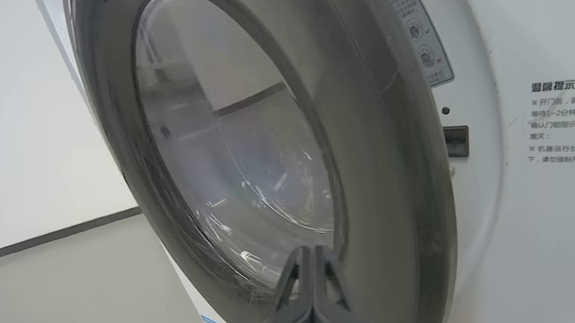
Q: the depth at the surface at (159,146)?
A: ~48.6 centimetres.
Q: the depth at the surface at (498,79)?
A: ~20.4 centimetres.
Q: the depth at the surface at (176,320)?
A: ~84.9 centimetres.
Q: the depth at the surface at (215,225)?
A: ~47.2 centimetres.
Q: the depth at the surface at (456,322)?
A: ~28.7 centimetres.
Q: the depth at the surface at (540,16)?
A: ~18.2 centimetres.
